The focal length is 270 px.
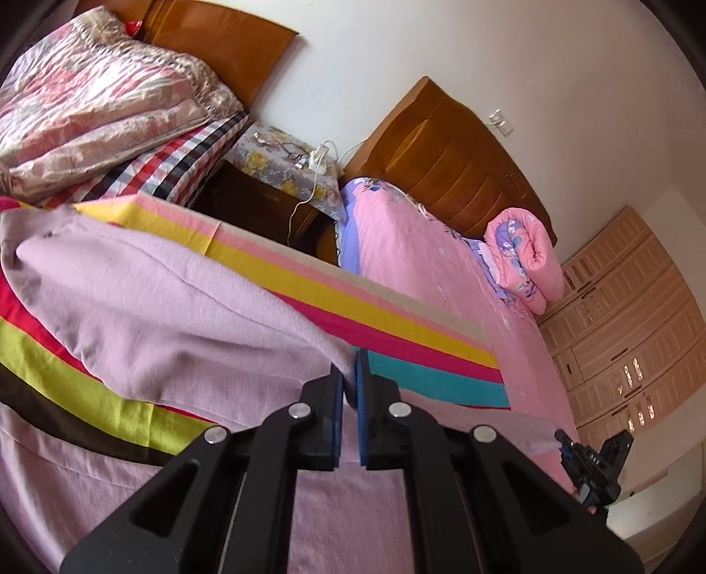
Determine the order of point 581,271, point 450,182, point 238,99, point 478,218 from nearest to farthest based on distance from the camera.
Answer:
point 238,99 < point 450,182 < point 478,218 < point 581,271

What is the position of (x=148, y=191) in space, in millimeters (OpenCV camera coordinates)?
(-497, -240, 497)

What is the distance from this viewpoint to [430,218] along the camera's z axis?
1.317 meters

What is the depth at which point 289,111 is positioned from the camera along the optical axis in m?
1.098

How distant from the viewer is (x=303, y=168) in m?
1.036

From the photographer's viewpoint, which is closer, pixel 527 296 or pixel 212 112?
pixel 212 112

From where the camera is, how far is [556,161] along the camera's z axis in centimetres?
133.0

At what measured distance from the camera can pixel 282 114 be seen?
1104 millimetres

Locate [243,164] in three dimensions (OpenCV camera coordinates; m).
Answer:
(-0.406, -0.470, 0.883)

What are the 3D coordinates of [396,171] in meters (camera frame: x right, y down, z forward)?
(0.220, -0.581, 1.243)

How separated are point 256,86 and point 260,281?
3.791ft

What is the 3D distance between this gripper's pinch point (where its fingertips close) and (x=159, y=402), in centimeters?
17.6

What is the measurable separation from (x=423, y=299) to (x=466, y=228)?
98.0 centimetres

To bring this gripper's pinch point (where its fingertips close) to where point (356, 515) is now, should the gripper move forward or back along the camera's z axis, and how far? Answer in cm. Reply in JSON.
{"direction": "forward", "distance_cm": 8.2}

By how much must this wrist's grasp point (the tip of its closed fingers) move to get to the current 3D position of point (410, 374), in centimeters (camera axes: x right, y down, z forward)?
(9.0, 9.6, 27.3)

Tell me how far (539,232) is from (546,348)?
2.881ft

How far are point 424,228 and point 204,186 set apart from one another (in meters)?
0.947

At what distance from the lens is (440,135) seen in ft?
3.695

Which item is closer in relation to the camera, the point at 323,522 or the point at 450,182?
the point at 323,522

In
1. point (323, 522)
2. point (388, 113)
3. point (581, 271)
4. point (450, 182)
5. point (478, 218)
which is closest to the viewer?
point (323, 522)

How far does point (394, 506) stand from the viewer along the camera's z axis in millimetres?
240

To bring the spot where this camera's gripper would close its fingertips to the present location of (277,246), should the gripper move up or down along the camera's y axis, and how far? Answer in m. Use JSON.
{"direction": "up", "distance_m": 0.099}

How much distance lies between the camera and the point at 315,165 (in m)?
1.071

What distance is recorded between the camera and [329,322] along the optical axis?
367 mm

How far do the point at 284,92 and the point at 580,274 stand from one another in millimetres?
2880

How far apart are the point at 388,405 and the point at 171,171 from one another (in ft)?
2.595

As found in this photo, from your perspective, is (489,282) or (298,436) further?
(489,282)
